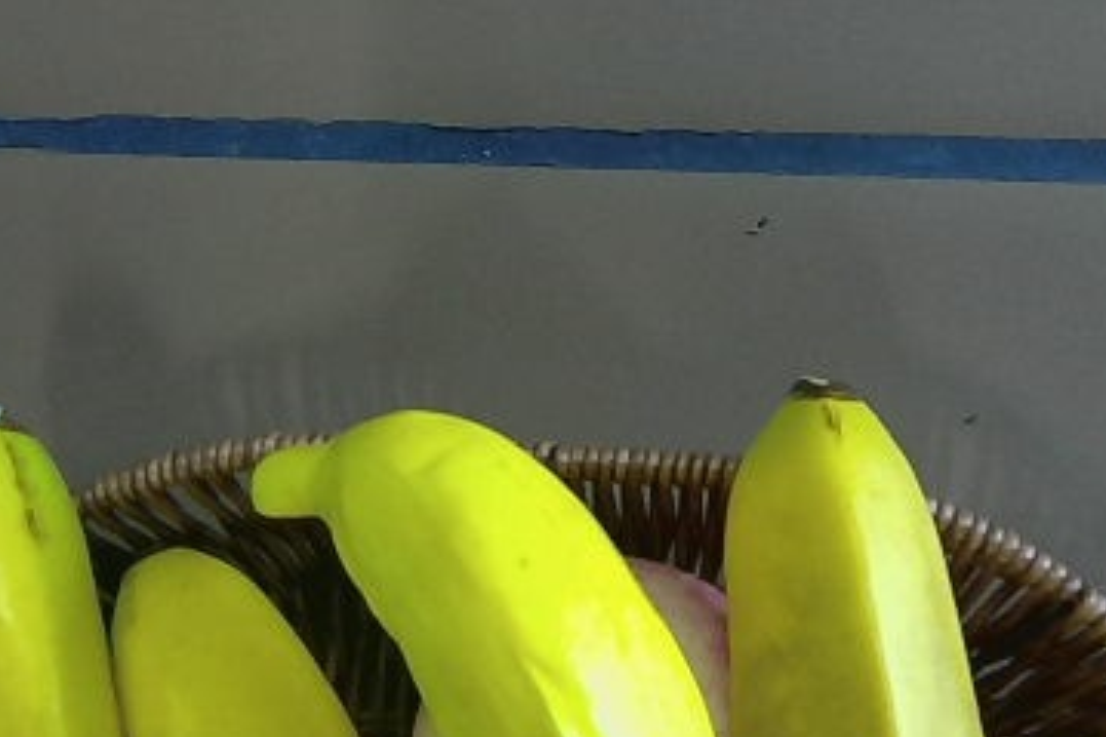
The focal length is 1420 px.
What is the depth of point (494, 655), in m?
0.22
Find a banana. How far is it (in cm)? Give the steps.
Pixel: (559, 689)
Endpoints: (439, 736), (654, 609)
Span in pixels = √((654 - 439)² + (736 - 609)²) = 250 px
Actual span ≈ 4.0 cm
Distance = focal length · actual span / span in pixels = 1420 · 4.0 / 250 = 22.7 cm
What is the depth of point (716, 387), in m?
0.33
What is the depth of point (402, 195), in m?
0.35
